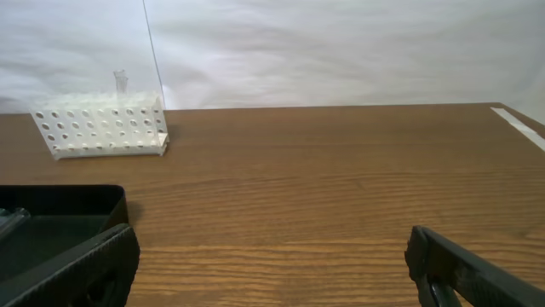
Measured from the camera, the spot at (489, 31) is 56 centimetres away.
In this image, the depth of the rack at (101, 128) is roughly 45 centimetres.
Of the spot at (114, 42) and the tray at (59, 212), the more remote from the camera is the spot at (114, 42).
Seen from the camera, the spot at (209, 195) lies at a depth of 38 centimetres.
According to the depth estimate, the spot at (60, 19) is 53 centimetres from the camera.
